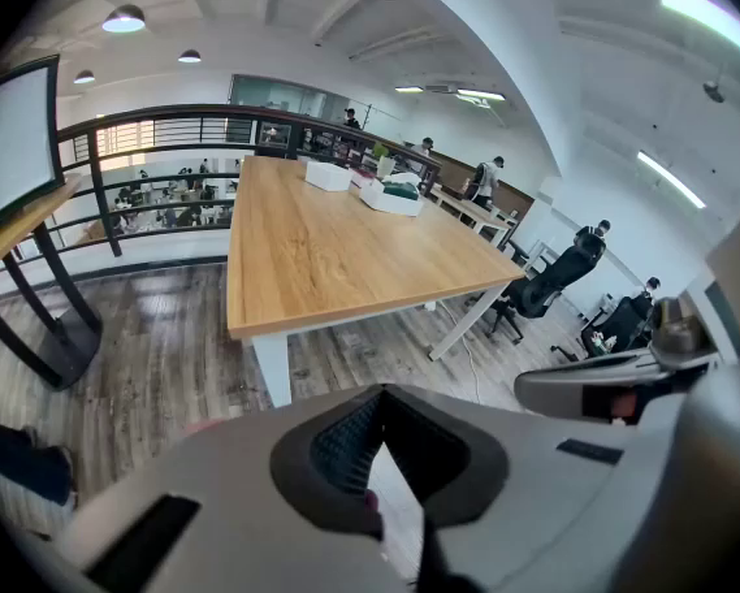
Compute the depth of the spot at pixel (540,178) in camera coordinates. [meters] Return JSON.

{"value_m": 3.138}

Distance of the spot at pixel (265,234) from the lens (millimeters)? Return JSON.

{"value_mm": 331}

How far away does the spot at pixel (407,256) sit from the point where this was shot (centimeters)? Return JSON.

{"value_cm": 43.6}

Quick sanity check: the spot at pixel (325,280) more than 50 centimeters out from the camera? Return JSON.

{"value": false}

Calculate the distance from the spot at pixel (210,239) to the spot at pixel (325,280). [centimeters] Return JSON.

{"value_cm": 141.0}

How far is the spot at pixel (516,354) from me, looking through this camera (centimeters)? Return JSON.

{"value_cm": 150.0}

